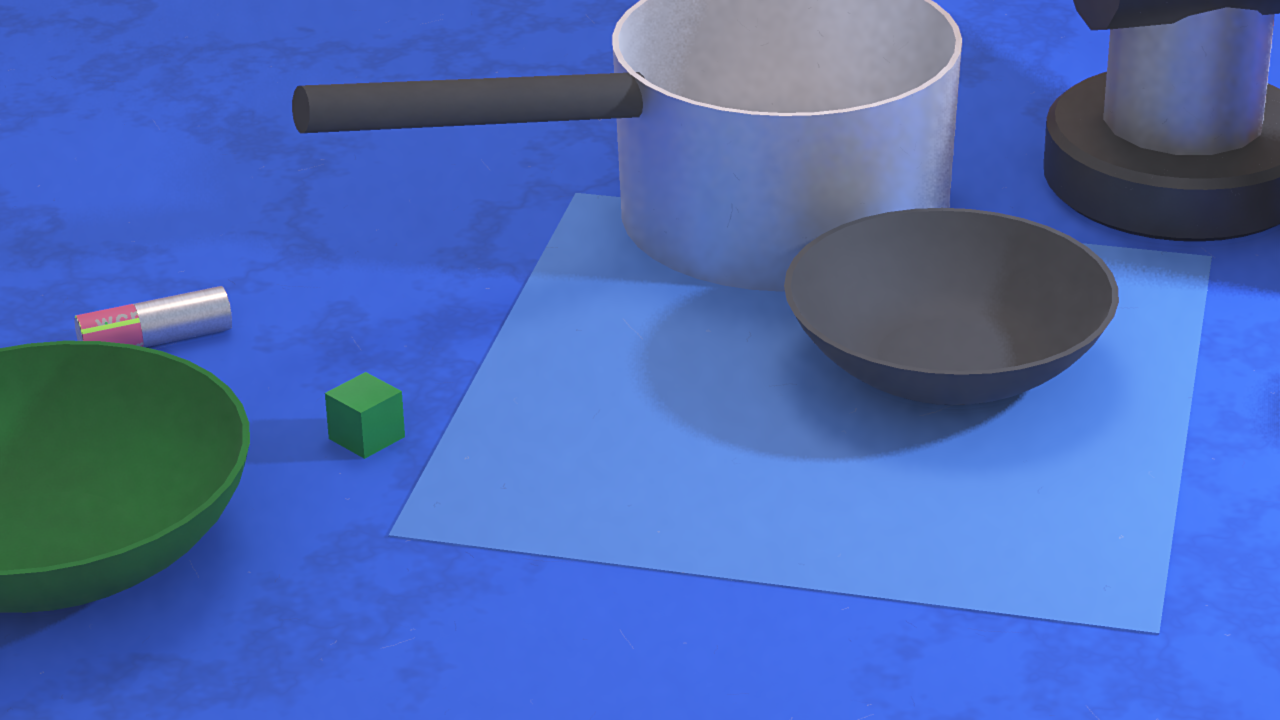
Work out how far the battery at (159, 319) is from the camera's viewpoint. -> ~1.32 m
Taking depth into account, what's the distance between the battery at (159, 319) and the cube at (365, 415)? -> ~0.14 m
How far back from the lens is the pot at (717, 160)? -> ~1.33 m
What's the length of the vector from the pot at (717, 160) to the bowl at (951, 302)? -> ~0.13 m
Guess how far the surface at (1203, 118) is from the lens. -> ~1.40 m
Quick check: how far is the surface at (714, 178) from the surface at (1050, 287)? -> ~0.16 m
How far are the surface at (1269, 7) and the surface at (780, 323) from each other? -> ~0.28 m
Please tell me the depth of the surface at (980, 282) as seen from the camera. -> ~1.34 m
